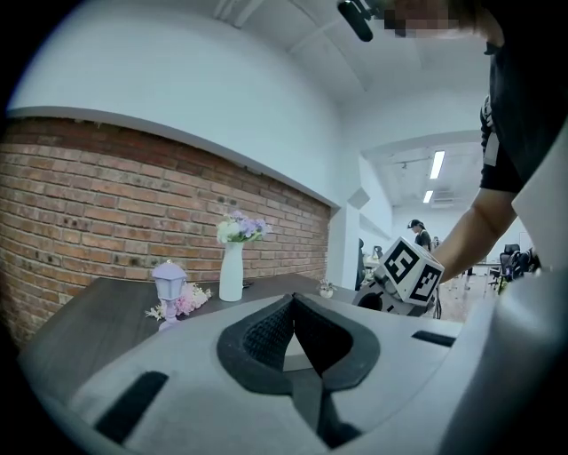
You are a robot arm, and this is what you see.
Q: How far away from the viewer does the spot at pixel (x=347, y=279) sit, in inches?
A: 51.7 inches
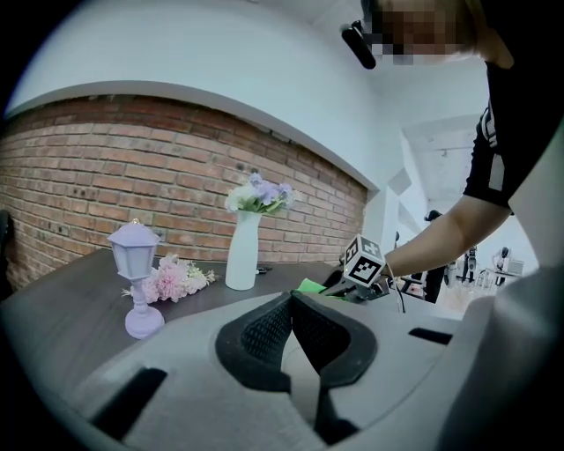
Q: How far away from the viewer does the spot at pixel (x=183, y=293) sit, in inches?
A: 10.1 inches
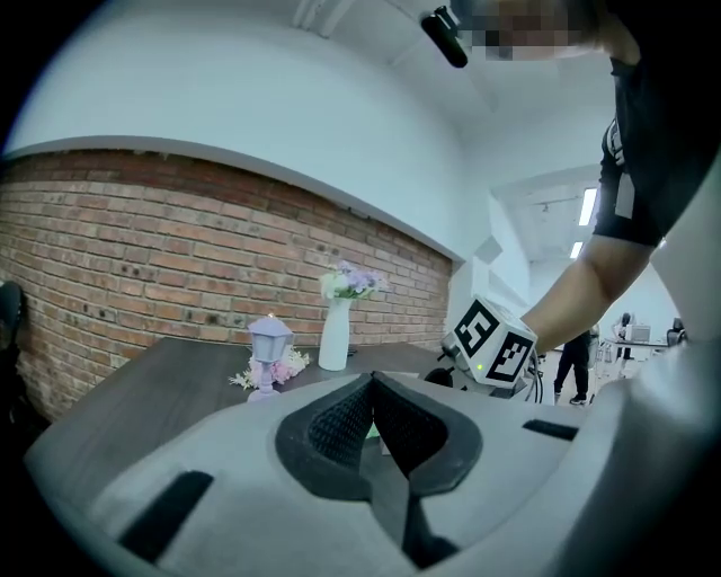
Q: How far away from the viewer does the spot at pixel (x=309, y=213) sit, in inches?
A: 27.5 inches
